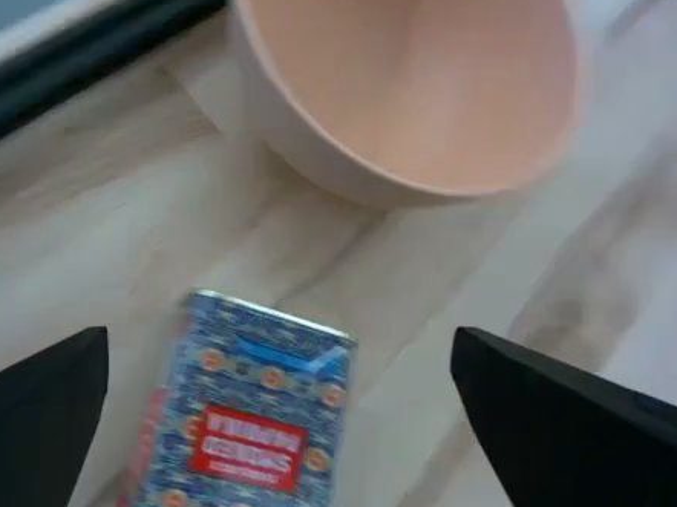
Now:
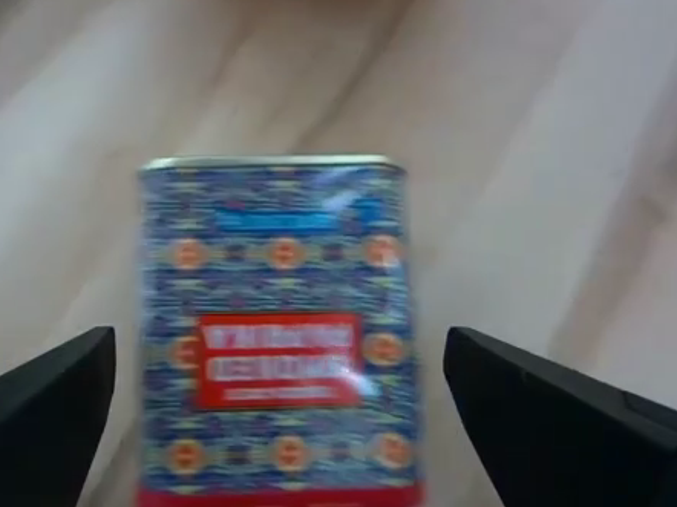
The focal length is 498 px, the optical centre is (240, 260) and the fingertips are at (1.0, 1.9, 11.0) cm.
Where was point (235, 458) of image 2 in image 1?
out of view
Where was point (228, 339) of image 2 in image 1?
[222, 425]
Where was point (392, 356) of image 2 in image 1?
[320, 465]
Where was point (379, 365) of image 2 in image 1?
[311, 469]
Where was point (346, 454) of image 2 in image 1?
out of view
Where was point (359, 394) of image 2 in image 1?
[294, 486]
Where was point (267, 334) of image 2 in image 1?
[247, 429]
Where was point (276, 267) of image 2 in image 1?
[265, 385]
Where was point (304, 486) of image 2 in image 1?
out of view
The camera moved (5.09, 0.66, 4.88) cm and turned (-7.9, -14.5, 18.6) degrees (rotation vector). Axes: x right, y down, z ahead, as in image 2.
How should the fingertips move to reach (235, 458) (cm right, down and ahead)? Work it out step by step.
In image 1: out of view, so can't triangulate
Estimated depth ≈ 10.6 cm
Right of the camera = (x − centre x) × depth ÷ focal length = (235 − 240) × 10.6 ÷ 498 = -0.1 cm
Down from the camera = (y − centre y) × depth ÷ focal length = (458 − 260) × 10.6 ÷ 498 = 4.2 cm
Offset = (right, down, depth) − fingertips = (-0.1, 4.2, 10.6) − (1.0, 1.9, 11.0) = (-1.1, 2.3, -0.4) cm
Would closing now pinch that exact spot? no
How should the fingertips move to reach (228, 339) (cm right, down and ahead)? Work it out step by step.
In image 1: (222, 425)
Lens distortion: small
Without the rotation = (222, 425) rotated by (7.9, 14.5, -18.6) degrees = (389, 334)
Parallax in x = 389 − 228 = 161 px
Pixels from centre = 389 − 240 = 149 px
Depth = (focal length × move right − pixels from centre × move ahead) ÷ parallax = (498 × 5.09 − 149 × 4.88) ÷ 161 = (2534.82 − 727.12) ÷ 161 = 1807.7 ÷ 161 = 11.2 cm
Right of the camera = (x − centre x) × depth ÷ focal length = (228 − 240) × 11.2 ÷ 498 = -0.3 cm
Down from the camera = (y − centre y) × depth ÷ focal length = (339 − 260) × 11.2 ÷ 498 = 1.8 cm
Offset = (right, down, depth) − fingertips = (-0.3, 1.8, 11.2) − (1.0, 1.9, 11.0) = (-1.3, -0.1, 0.2) cm
Would closing now pinch that exact spot? yes
